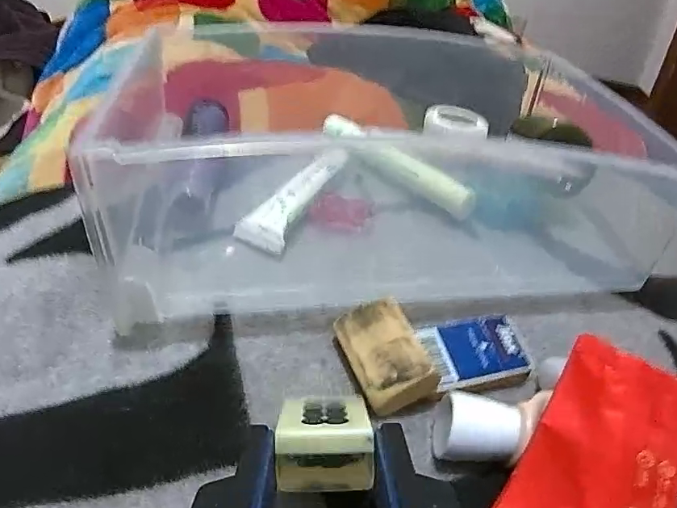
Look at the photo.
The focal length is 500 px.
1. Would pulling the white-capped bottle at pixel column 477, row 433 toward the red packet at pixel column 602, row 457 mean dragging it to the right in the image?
yes
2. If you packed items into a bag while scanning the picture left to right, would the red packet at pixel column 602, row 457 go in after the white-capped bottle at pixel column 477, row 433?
yes
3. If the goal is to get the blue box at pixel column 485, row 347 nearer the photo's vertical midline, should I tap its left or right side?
right
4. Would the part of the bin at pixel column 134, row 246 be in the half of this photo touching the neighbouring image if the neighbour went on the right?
no
